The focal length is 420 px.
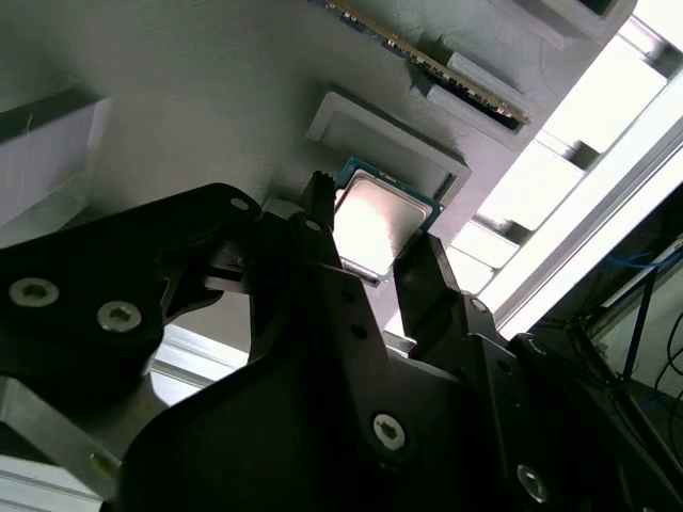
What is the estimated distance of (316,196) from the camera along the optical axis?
0.136 m

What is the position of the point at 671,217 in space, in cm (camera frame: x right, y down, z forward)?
(83.6, -9.0, 105.4)

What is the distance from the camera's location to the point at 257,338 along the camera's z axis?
0.332ft

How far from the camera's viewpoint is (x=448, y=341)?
4.44 inches

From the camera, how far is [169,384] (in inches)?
9.44

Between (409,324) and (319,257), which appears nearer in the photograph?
(319,257)

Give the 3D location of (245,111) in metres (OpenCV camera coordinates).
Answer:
(-0.034, -0.051, 0.151)

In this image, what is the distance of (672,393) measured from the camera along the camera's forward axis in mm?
1299

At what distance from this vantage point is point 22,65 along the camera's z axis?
0.144m

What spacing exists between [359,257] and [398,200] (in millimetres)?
27

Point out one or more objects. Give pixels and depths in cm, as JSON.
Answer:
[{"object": "cpu", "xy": [374, 224], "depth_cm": 15.1}]

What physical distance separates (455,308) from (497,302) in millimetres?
92

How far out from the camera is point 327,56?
0.463 feet

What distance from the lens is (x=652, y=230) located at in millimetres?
1109

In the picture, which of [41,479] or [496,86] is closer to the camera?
[496,86]

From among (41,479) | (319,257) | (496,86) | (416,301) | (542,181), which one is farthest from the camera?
(41,479)

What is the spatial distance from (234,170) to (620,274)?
1.281m

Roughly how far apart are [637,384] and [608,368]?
0.401m
